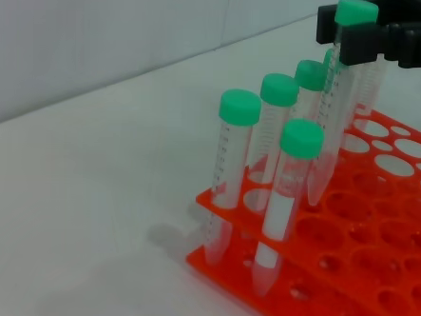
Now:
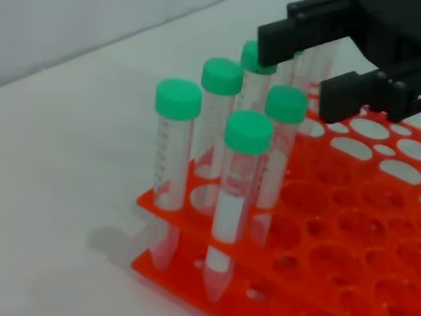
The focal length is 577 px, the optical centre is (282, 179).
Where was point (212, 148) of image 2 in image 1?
[266, 157]
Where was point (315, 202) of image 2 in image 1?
[359, 211]
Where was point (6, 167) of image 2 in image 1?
[77, 168]
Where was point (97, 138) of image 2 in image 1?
[158, 146]
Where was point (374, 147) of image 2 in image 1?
[417, 165]
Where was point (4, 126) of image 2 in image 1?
[76, 131]
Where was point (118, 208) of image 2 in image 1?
[175, 210]
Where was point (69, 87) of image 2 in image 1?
[134, 100]
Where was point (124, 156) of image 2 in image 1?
[182, 164]
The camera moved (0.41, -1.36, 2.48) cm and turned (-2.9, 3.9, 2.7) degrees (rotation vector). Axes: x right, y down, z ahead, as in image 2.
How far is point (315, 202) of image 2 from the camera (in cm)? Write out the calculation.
Same point in image 1: (359, 211)
Lens distortion: small
With the camera's turn undone = (359, 211) rotated by (2.9, -3.9, -2.7) degrees = (320, 179)
Shift in y = 179 - 202 = -23 px
Pixels from centre = 179 - 179 = 0 px
Depth = (focal length * move down - pixels from centre * move ahead) / shift = (577 * (-1.36) - 0 * 2.48) / (-23) = (-784.72 - 0) / (-23) = -784.72 / (-23) = 34.1 cm
